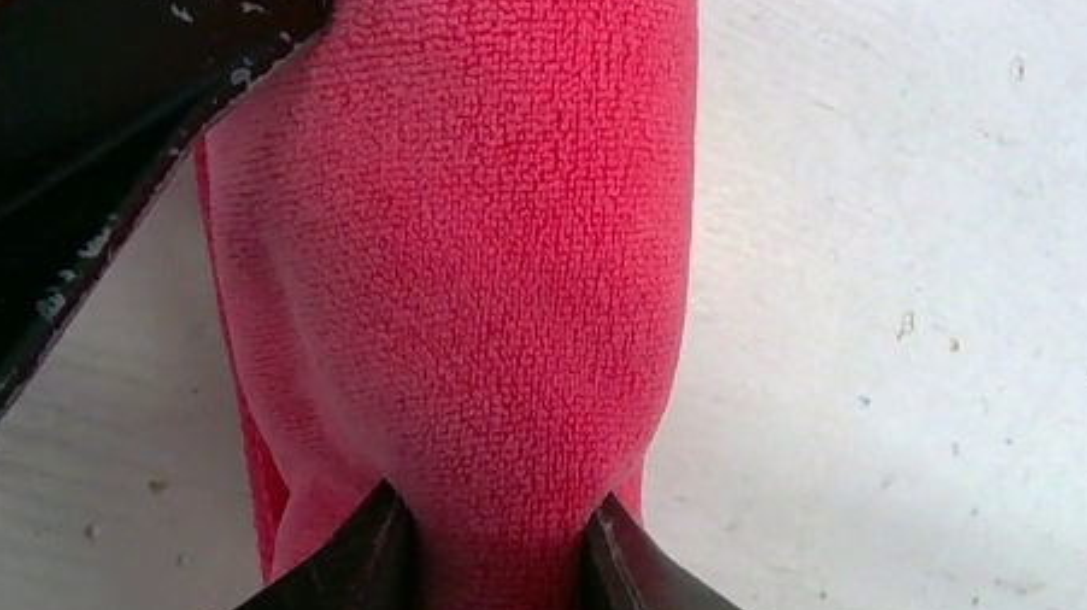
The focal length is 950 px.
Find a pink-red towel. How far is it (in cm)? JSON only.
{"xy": [488, 230], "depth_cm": 11.5}
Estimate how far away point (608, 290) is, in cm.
11.9
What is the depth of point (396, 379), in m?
0.120
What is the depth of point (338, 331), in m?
0.121
